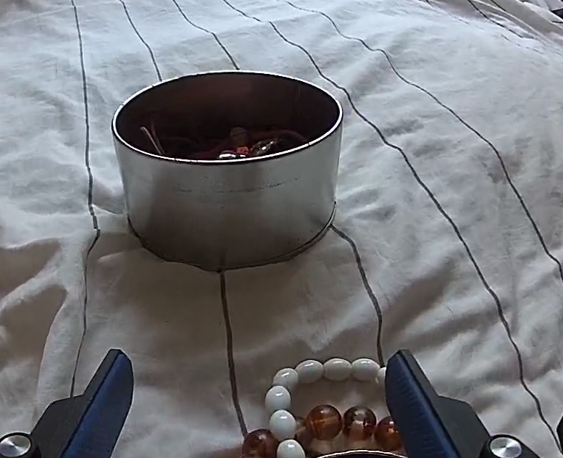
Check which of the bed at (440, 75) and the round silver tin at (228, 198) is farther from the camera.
The bed
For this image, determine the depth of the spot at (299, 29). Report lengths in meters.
0.363m
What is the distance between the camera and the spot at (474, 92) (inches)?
11.2in
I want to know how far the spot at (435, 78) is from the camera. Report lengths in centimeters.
29.9cm
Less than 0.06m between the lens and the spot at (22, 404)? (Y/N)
N
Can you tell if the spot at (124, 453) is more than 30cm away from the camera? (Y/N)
N
